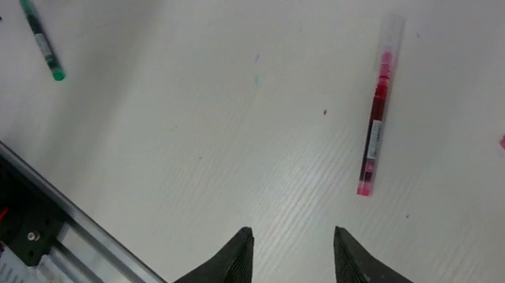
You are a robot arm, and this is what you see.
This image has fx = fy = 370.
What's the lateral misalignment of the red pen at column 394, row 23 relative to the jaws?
7.9 centimetres to the right

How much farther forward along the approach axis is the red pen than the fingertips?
approximately 20.1 centimetres

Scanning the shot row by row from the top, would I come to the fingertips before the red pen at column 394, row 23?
no

